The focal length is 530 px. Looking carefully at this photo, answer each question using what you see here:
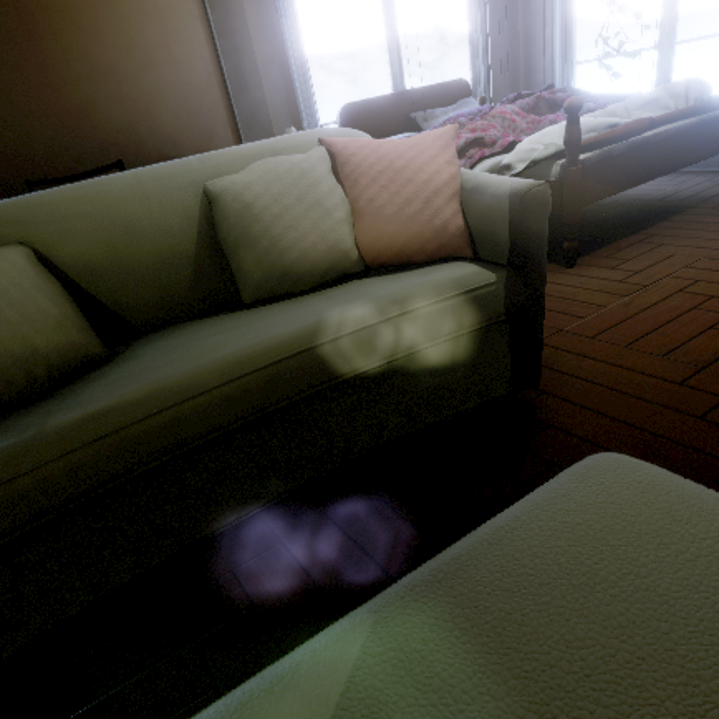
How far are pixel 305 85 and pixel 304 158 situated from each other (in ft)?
10.0

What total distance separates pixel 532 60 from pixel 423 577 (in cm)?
570

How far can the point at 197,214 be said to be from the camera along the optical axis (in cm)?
162

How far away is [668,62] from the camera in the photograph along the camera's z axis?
4.34 m

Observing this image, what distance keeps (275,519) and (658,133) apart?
2927 millimetres

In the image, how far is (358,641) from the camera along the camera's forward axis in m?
0.61

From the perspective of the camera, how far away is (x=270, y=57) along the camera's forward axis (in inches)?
164

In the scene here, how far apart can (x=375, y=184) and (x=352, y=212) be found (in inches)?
4.1

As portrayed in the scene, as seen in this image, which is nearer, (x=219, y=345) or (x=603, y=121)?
(x=219, y=345)

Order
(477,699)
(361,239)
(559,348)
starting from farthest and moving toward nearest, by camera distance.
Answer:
(559,348), (361,239), (477,699)

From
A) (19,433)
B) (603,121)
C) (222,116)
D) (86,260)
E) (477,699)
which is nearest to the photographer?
(477,699)

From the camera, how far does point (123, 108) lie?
12.2 ft

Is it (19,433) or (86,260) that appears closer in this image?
(19,433)

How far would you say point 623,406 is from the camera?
162cm

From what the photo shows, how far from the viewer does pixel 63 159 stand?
3.61m

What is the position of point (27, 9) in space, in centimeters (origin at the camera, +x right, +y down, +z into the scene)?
(-193, -200, 337)

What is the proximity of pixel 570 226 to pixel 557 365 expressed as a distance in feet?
3.73

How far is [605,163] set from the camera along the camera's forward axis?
282 cm

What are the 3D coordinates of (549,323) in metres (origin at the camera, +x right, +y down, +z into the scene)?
(0.80, -0.14, 2.27)

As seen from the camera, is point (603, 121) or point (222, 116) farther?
point (222, 116)

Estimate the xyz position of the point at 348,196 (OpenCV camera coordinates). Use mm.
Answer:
(-32, -486, 1690)

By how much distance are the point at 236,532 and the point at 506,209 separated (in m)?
1.15

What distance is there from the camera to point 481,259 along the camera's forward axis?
1683 millimetres
